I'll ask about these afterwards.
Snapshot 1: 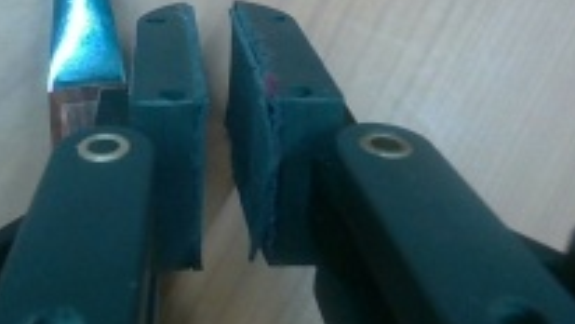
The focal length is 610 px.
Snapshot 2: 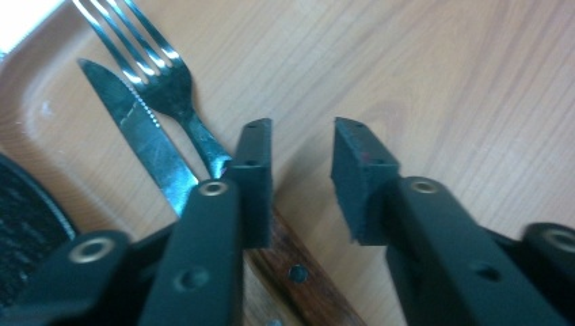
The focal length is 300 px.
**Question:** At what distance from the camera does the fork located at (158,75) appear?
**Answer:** 13.4 cm

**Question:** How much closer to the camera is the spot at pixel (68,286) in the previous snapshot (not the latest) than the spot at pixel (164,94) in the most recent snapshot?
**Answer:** 7.7 cm

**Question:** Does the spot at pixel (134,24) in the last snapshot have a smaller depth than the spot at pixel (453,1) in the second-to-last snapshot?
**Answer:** Yep

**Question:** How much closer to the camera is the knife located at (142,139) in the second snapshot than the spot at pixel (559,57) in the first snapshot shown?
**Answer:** 4.6 cm

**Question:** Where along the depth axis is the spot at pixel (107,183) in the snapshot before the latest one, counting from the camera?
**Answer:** 7.0 cm

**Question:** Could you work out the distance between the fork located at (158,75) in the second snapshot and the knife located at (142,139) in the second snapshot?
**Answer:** 3.4 cm

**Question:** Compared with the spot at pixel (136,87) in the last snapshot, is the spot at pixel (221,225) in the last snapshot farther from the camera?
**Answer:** Nope

